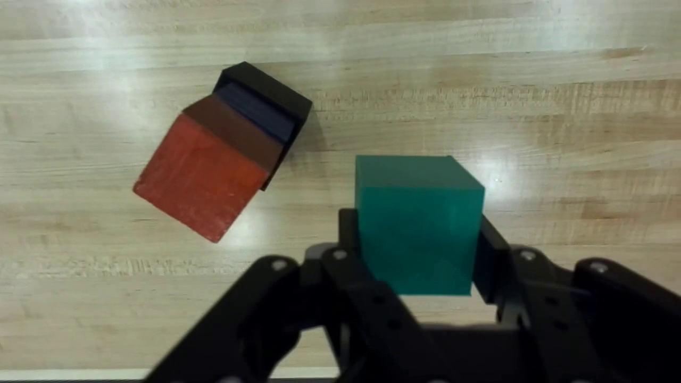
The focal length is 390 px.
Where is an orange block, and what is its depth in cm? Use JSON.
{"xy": [202, 178], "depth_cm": 18.5}
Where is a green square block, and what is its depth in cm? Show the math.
Location: (420, 239)
Endpoints: (358, 225), (480, 226)
Apparent size = √((480 − 358)² + (226 − 225)²) = 122 px
Real size ≈ 4.5 cm
Distance = focal length × real size / apparent size = 390 × 4.5 / 122 = 14.4 cm
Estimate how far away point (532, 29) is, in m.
0.311
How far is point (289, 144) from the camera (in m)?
0.285
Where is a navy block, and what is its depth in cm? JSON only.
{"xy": [258, 113], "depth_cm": 24.3}
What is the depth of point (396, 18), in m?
0.309
